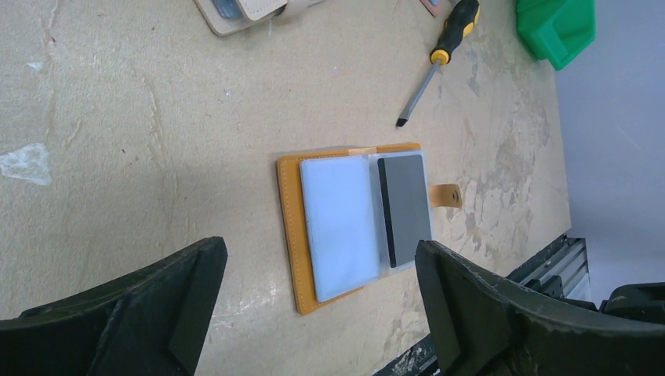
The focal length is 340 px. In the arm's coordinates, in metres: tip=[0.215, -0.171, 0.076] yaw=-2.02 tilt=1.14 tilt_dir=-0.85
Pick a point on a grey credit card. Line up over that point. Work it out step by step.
Grey credit card: pixel (405, 200)
Where the gripper would land: (248, 244)
Gap right in the image ≈ 0.127 m
Gap up in the image ≈ 0.036 m
Image right, in the arm's axes = (cos(yaw), sin(yaw)) = (cos(-2.02), sin(-2.02)) = (-0.434, -0.901)
Image up, in the arm's axes = (-sin(yaw), cos(yaw)) = (0.901, -0.434)
Move = gap right · image right + gap up · image up = 0.127 · (-0.434, -0.901) + 0.036 · (0.901, -0.434) = (-0.023, -0.130) m
New position = tip + move = (0.215, -0.171) + (-0.023, -0.130) = (0.192, -0.301) m
Length of the move = √((-0.023)² + (-0.130)²) = 0.132 m
Lined up before moving (within 0.02 m)? 0.132 ≥ 0.02, so no
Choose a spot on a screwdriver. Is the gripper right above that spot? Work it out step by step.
Screwdriver: pixel (463, 19)
Where the gripper would land: (248, 244)
Gap right in the image ≈ 0.215 m
Gap up in the image ≈ 0.233 m
Image right, in the arm's axes = (cos(yaw), sin(yaw)) = (cos(-2.02), sin(-2.02)) = (-0.434, -0.901)
Image up, in the arm's axes = (-sin(yaw), cos(yaw)) = (0.901, -0.434)
Move = gap right · image right + gap up · image up = 0.215 · (-0.434, -0.901) + 0.233 · (0.901, -0.434) = (0.117, -0.295) m
New position = tip + move = (0.215, -0.171) + (0.117, -0.295) = (0.332, -0.466) m
Length of the move = √(0.117² + (-0.295)²) = 0.317 m
Lined up (within 0.02 m)? 0.317 ≥ 0.02, so no
